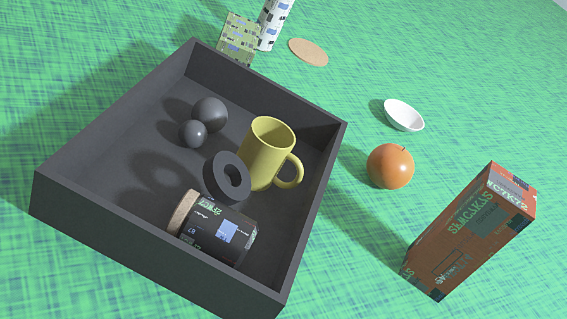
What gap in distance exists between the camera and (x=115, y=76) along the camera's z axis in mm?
801

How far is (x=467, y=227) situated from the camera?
663 millimetres

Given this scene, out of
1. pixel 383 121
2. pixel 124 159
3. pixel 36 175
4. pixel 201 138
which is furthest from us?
pixel 383 121

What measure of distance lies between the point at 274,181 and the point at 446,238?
0.836 feet

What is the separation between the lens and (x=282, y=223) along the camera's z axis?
72.0 centimetres

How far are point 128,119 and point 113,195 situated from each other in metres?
0.124

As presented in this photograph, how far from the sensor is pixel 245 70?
83.7 cm

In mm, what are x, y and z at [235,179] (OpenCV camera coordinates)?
(-63, 26, 658)

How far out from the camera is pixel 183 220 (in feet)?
1.908

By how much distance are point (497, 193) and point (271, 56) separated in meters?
0.588

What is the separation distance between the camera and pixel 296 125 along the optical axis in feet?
2.850

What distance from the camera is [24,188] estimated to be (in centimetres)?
59.0

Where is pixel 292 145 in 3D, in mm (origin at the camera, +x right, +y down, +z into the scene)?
(12, -19, 708)

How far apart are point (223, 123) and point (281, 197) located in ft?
0.479

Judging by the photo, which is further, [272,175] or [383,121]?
[383,121]

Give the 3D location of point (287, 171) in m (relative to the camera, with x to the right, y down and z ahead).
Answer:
(0.007, 0.020, 0.808)

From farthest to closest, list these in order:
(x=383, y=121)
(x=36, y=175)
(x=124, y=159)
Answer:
(x=383, y=121), (x=124, y=159), (x=36, y=175)

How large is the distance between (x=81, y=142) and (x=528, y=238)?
829 mm

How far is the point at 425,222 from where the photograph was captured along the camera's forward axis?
871mm

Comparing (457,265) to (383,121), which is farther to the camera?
(383,121)

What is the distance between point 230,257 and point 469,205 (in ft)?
1.030

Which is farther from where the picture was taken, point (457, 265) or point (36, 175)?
point (457, 265)

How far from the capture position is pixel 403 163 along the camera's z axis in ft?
2.757
